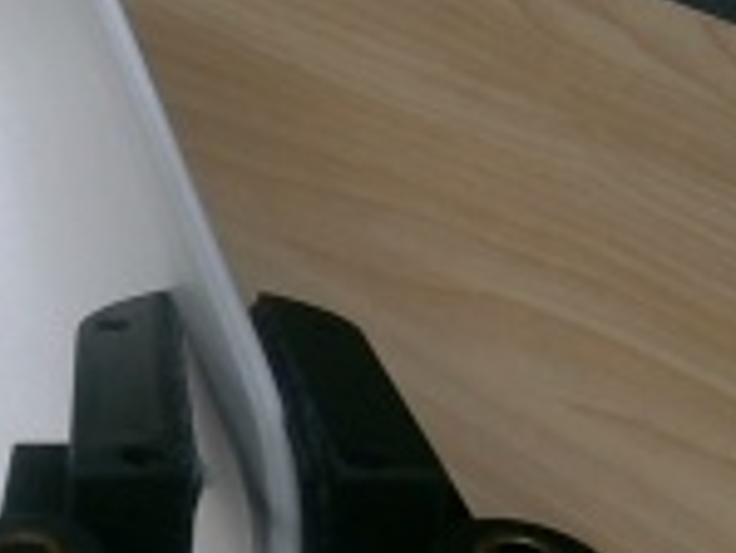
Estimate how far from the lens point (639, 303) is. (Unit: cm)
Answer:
~28.2 cm
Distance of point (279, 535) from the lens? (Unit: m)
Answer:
~0.082 m
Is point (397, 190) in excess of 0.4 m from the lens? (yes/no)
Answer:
no
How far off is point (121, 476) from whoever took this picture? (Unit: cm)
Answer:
~7.7 cm
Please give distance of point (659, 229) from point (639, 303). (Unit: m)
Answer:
~0.025 m
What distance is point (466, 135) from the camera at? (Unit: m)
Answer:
~0.311 m
